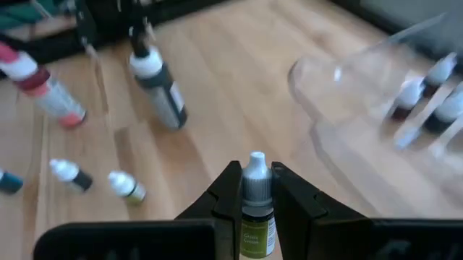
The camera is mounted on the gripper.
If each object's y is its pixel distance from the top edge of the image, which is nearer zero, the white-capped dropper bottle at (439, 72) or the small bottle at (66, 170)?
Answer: the white-capped dropper bottle
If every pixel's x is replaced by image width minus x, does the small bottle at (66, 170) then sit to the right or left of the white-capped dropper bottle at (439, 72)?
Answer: right
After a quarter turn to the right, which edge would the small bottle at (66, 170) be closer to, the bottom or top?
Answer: top
